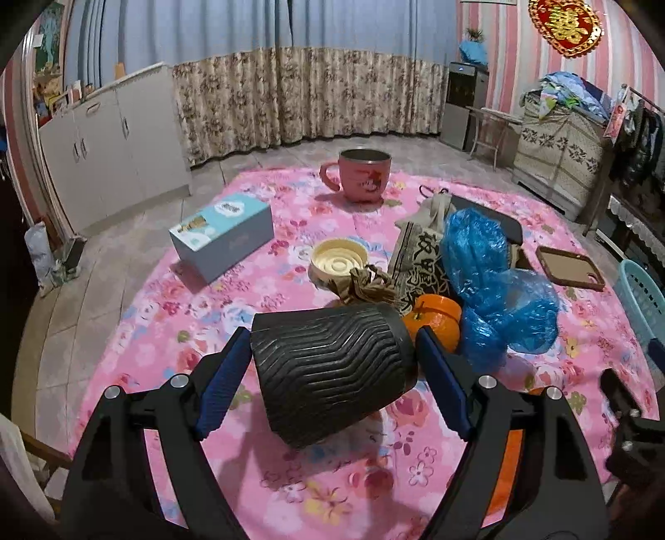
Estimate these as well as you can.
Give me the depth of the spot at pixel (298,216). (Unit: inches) 13.9 inches
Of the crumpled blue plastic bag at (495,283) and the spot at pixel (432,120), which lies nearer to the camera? the crumpled blue plastic bag at (495,283)
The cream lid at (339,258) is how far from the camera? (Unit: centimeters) 27.6 centimeters
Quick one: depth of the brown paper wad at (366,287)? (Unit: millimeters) 203 millimeters
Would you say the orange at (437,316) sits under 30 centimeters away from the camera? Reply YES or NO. YES
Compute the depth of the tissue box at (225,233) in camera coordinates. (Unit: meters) 0.247 meters
